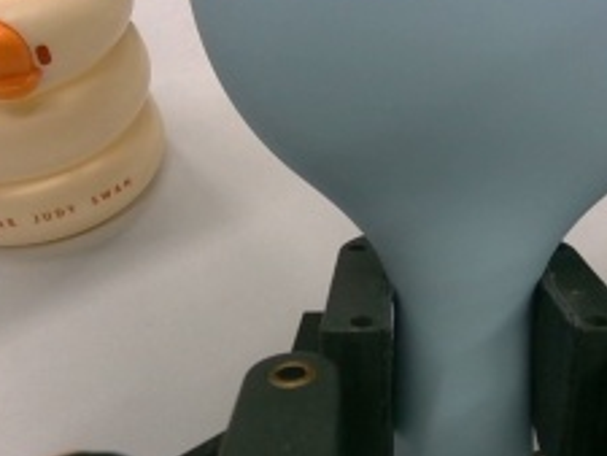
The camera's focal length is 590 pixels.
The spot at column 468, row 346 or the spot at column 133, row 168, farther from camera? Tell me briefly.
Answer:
The spot at column 133, row 168, by depth.
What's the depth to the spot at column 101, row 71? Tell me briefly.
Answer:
About 22.3 cm from the camera.
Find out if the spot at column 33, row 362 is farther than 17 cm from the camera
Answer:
yes
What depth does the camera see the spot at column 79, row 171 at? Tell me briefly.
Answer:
The depth is 23.6 cm.
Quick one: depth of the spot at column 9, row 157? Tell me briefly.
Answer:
The camera is 21.5 cm from the spot at column 9, row 157.
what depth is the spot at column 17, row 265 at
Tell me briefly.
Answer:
Roughly 24.7 cm.
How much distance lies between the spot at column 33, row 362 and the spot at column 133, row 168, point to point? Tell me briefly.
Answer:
About 8.2 cm apart.
